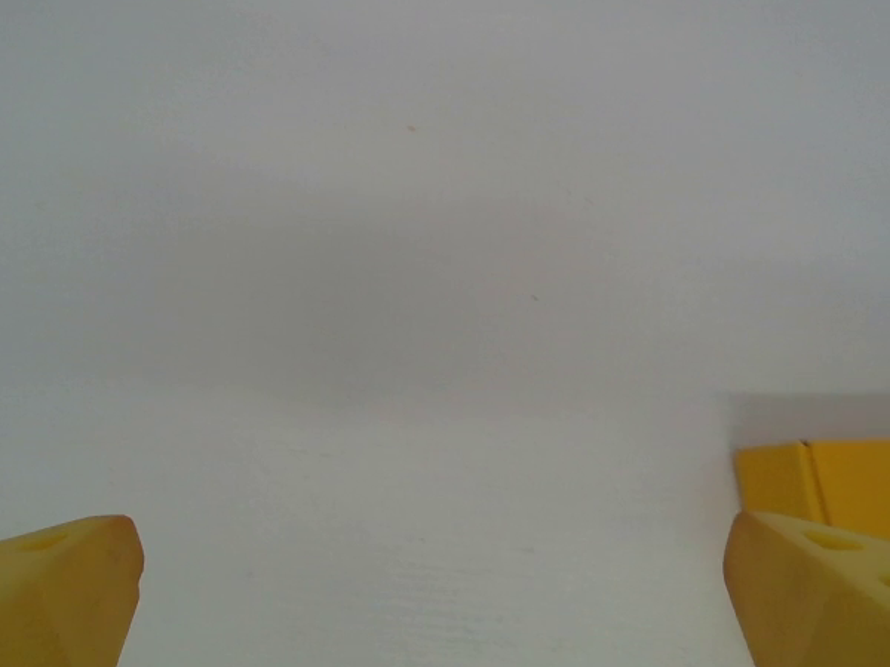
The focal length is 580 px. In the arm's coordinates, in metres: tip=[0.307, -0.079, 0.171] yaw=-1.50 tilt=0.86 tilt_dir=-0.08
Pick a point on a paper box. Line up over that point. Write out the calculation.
Paper box: pixel (819, 482)
Going straight down, the gripper lands at: (356, 558)
Error right in the image: about 0.168 m
Error up in the image: about 0.026 m
Image right, in the arm's axes = (cos(yaw), sin(yaw)) = (cos(-1.50), sin(-1.50)) = (0.071, -0.997)
Image up, in the arm's axes = (-sin(yaw), cos(yaw)) = (0.997, 0.071)
Move = error right * image right + error up * image up = 0.168 * (0.071, -0.997) + 0.026 * (0.997, 0.071) = (0.038, -0.166) m
New position = tip + move = (0.307, -0.079) + (0.038, -0.166) = (0.345, -0.245) m
Distance to move = sqrt(0.038^2 + (-0.166)^2) = 0.170 m
Already lined up (within 0.02 m)? 0.170 >= 0.02, so no
